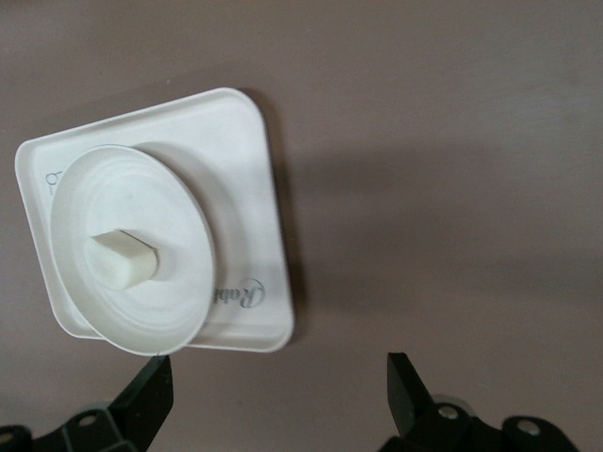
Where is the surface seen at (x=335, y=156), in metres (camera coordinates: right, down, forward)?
(0.024, -0.053, 0.272)

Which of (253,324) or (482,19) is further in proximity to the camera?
(253,324)

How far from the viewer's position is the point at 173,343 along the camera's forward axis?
35.0cm

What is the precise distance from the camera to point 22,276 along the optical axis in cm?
44.4

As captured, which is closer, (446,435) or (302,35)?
(446,435)

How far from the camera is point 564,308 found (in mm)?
235

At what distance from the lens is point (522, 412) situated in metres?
0.257

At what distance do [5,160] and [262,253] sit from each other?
33.8 cm

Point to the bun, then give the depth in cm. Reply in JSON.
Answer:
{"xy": [123, 261], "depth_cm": 31.9}

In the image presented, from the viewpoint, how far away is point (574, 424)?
24.6 centimetres

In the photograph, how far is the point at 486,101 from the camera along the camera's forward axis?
0.229 metres

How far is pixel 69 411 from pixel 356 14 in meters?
0.553

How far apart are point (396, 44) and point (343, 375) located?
0.256 m

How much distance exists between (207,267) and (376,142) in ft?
0.608

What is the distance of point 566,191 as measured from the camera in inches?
8.74

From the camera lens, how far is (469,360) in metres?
0.264

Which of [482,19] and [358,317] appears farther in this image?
[358,317]

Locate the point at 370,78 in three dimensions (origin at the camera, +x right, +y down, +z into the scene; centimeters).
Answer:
(4.6, -10.3, 25.2)
